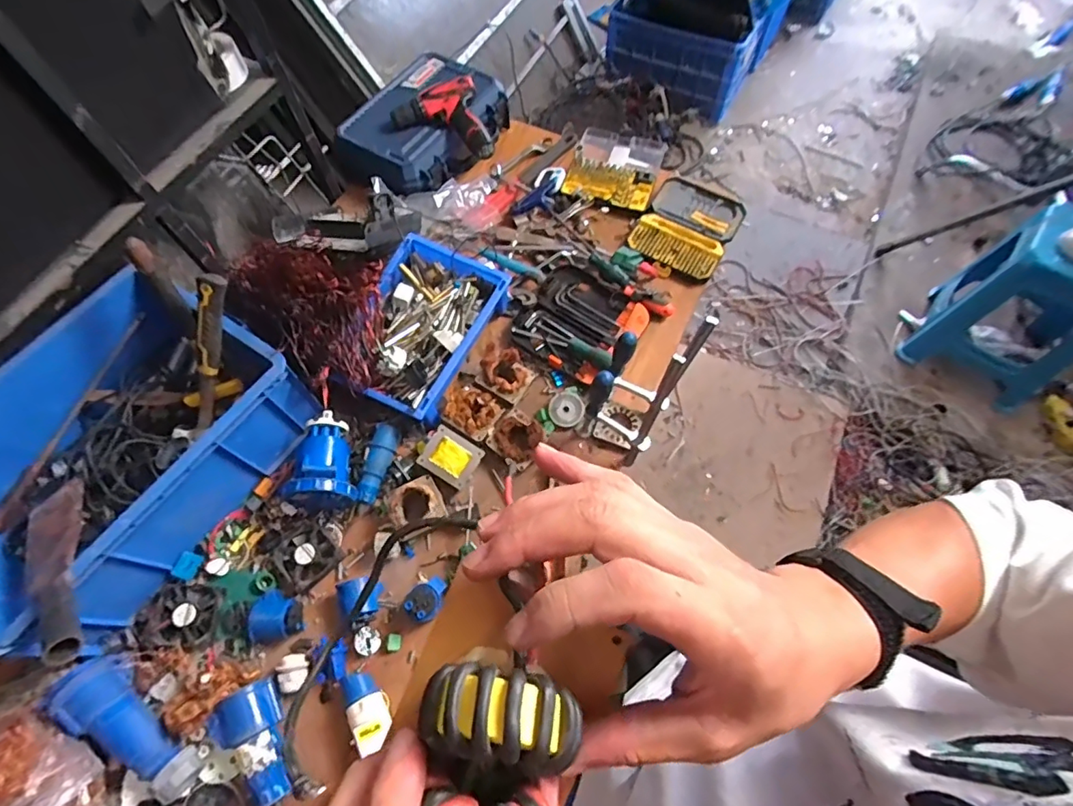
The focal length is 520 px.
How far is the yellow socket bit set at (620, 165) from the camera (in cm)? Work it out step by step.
Edge pixels: (573, 157), (656, 180)
True size ≈ 19.3 cm
Size in pixels = √((656 − 573)² + (180 − 157)²) = 86 px
Depth = focal length × true size ÷ size in pixels = 520 × 19.3 ÷ 86 = 116.7 cm
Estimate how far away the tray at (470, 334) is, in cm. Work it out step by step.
Edge pixels: (460, 253), (386, 407)
True size ≈ 30.5 cm
Size in pixels = √((460 − 386)² + (407 − 253)²) = 171 px
Depth = focal length × true size ÷ size in pixels = 520 × 30.5 ÷ 171 = 92.7 cm
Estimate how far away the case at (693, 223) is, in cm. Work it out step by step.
Edge pixels: (708, 187), (663, 265)
True size ≈ 18.8 cm
Size in pixels = √((708 − 663)² + (265 − 187)²) = 90 px
Depth = focal length × true size ÷ size in pixels = 520 × 18.8 ÷ 90 = 108.6 cm
